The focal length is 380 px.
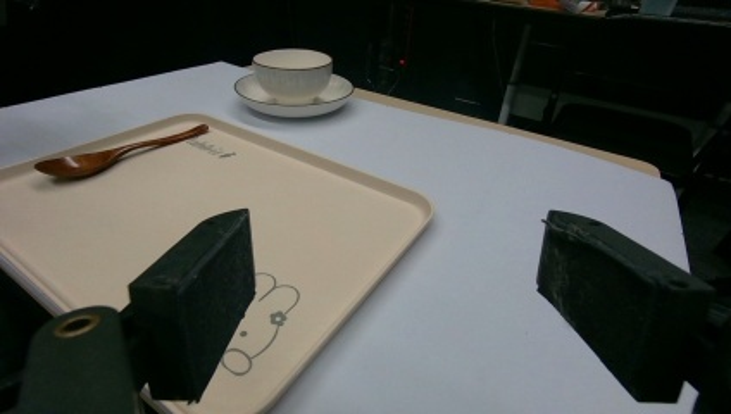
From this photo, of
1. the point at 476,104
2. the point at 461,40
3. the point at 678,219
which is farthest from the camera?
the point at 476,104

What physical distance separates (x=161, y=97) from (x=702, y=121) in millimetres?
1654

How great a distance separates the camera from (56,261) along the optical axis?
0.918ft

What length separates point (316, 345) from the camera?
0.220 meters

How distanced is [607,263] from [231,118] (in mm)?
544

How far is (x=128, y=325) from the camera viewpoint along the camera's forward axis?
0.066 meters

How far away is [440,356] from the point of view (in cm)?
23.2

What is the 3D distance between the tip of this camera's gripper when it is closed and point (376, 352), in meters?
0.147

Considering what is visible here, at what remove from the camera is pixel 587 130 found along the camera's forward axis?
1.186 m

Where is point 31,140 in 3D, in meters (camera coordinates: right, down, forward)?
(-0.401, -0.079, 0.448)

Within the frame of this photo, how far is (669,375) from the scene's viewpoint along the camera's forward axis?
68 mm

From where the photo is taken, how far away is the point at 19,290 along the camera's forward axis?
265mm

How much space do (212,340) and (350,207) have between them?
0.945 feet

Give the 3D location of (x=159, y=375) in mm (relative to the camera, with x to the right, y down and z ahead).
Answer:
(-37, 31, 68)

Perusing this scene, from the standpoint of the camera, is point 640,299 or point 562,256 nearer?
point 640,299

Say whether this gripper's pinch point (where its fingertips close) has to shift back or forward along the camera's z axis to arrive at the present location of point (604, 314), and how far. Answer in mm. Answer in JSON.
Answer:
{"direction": "back", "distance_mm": 35}

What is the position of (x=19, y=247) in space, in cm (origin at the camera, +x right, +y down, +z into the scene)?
(-26.9, 3.2, 29.1)

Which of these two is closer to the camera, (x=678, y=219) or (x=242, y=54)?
(x=678, y=219)

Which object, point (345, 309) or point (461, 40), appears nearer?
point (345, 309)

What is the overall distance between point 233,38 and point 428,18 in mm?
1031

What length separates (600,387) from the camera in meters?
0.220

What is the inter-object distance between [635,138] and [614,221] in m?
1.005

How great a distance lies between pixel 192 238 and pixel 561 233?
8.4cm

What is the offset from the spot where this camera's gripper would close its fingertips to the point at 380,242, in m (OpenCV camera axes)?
(0.004, 0.024, 0.207)

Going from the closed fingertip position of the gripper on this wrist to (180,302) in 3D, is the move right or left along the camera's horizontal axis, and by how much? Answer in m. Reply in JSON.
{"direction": "left", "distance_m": 0.040}

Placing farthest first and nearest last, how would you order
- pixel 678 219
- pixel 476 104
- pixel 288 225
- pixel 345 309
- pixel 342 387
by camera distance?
pixel 476 104
pixel 678 219
pixel 288 225
pixel 345 309
pixel 342 387

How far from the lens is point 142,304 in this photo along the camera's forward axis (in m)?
0.064
